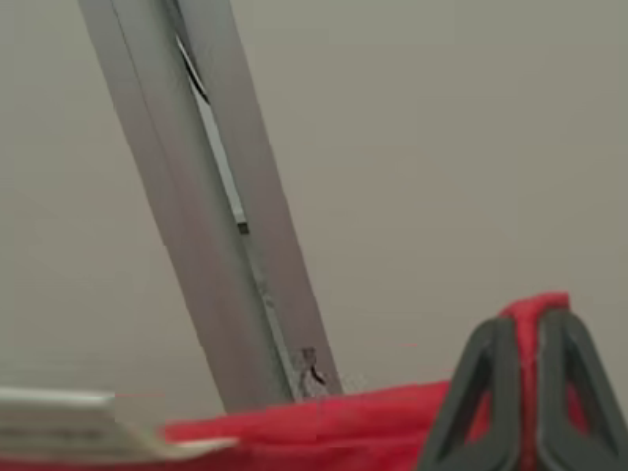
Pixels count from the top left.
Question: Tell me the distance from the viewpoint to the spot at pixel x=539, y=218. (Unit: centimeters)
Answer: 35.8 centimeters

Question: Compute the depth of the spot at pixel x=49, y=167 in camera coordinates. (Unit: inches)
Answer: 17.6 inches

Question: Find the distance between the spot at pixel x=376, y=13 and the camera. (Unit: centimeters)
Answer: 35.6 centimeters

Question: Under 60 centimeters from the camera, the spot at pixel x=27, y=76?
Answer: yes

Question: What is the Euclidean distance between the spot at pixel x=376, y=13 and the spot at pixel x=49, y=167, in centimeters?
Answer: 19.5 centimeters

